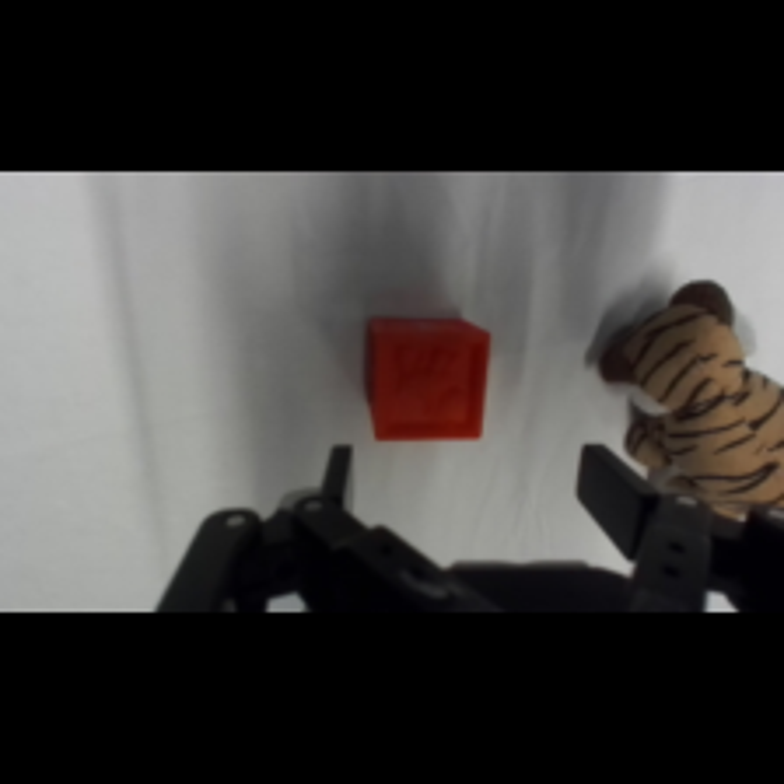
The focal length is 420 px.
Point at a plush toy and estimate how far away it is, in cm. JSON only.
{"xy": [719, 428], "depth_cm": 21.3}
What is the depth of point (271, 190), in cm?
22.1
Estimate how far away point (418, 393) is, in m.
0.20
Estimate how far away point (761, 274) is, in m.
0.25
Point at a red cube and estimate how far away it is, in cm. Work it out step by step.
Location: (425, 379)
Endpoints: (369, 379), (484, 379)
Size in pixels = 484 − 369 = 115 px
Physical size ≈ 5.5 cm
Distance from the camera = focal length × physical size ÷ size in pixels = 420 × 5.5 ÷ 115 = 20.1 cm
